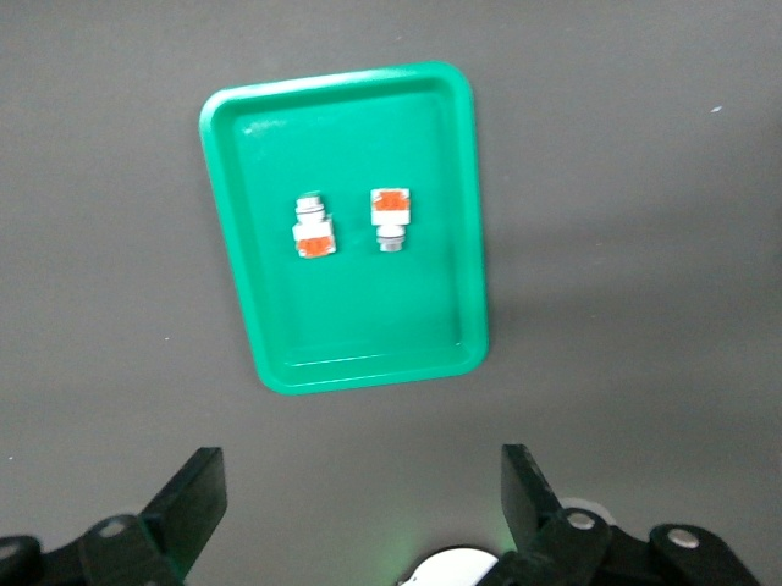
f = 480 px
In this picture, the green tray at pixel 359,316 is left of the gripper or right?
Left.

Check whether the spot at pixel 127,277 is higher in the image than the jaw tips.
Yes.

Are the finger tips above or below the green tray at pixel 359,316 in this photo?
Below.

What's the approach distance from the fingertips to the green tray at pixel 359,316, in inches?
About 15.3 inches.

